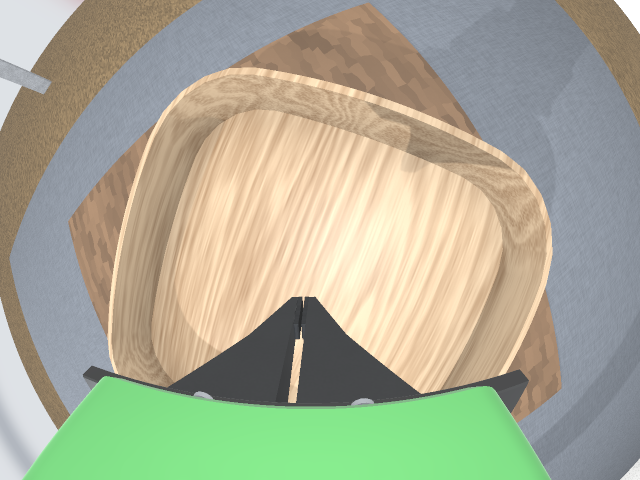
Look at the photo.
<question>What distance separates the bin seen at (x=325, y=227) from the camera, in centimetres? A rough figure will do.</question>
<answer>18 cm</answer>
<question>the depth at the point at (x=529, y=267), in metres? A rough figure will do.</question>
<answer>0.13 m</answer>
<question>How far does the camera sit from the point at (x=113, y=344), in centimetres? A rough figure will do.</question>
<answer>15 cm</answer>
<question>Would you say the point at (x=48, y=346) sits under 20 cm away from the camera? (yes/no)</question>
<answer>No</answer>
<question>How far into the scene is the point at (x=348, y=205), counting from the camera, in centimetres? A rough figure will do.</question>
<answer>18 cm</answer>
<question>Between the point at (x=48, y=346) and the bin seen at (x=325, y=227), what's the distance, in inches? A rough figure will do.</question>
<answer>21 in</answer>
